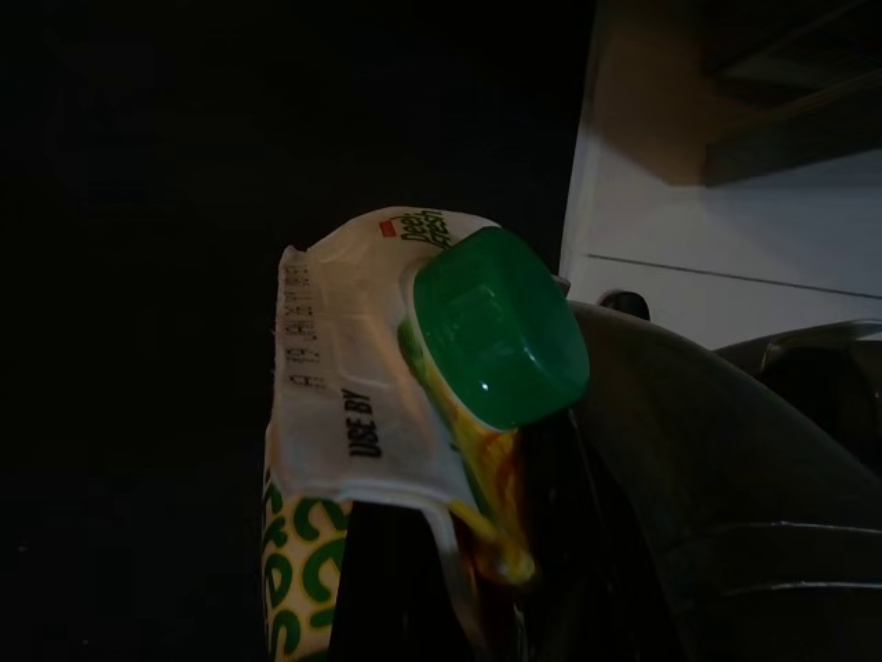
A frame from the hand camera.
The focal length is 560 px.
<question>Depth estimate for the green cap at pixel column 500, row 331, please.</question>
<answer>Approx. 2.6 inches.</answer>
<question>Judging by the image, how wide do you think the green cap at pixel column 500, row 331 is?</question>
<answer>Approx. 0.7 inches.</answer>
